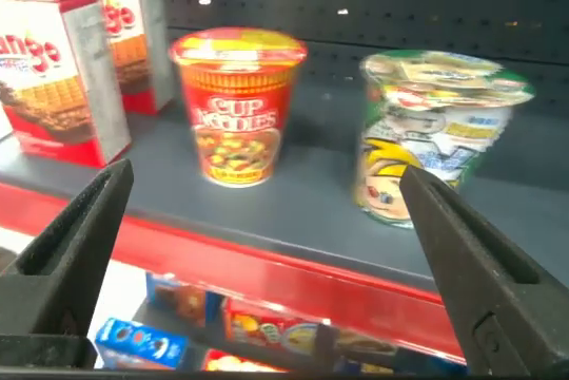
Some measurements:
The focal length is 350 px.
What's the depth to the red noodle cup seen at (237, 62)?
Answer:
22.1 centimeters.
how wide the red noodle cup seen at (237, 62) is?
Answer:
7.6 centimeters.
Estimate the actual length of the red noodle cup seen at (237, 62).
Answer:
11.8 centimeters.
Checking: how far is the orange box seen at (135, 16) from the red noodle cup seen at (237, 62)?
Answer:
15.3 centimeters.
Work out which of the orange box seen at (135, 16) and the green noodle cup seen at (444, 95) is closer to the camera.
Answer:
The green noodle cup.
